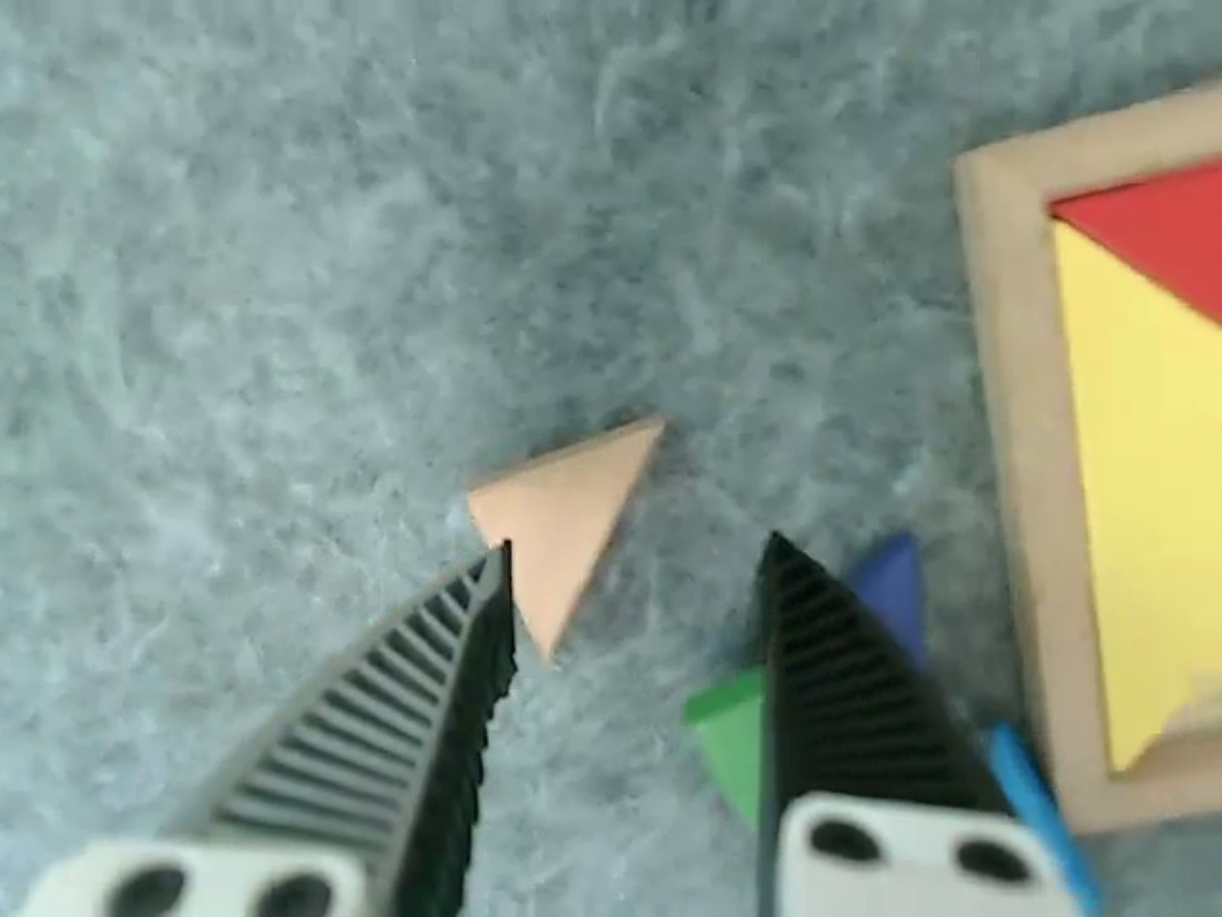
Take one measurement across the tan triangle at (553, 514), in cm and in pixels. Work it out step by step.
True size: about 2.3 cm
Opposite edges: (490, 482), (609, 542)
Size in the image = sqrt((609 - 490)^2 + (542 - 482)^2) = 133 px
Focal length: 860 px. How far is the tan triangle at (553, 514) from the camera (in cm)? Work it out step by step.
Depth = focal length * true size / size in the image = 860 * 2.3 / 133 = 14.9 cm
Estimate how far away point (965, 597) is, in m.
0.154
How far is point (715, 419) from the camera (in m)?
0.147
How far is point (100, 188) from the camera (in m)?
0.139
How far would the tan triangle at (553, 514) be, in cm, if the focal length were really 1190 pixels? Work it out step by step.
Depth = focal length * true size / size in the image = 1190 * 2.3 / 133 = 20.6 cm
